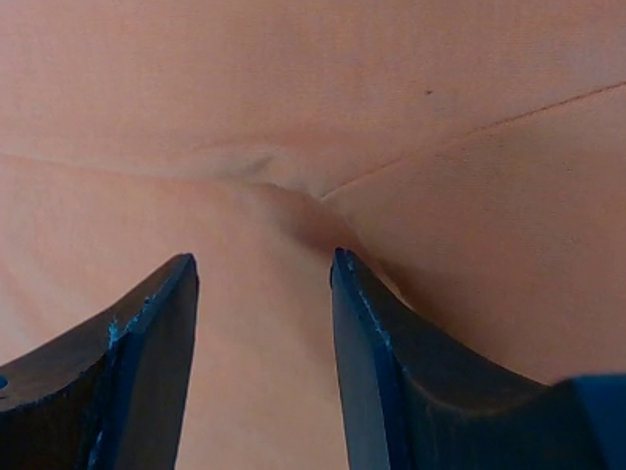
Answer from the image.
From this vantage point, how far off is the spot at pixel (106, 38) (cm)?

16.6 cm.

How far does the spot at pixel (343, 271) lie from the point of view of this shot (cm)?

13.0 cm.

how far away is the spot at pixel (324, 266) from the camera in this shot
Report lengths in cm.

16.7 cm.

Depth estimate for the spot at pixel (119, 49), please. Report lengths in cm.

16.6 cm.

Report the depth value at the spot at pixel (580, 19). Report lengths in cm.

11.8 cm.

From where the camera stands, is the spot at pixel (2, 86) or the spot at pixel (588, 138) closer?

The spot at pixel (588, 138).

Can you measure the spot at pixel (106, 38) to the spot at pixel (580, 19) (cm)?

11.9 cm.

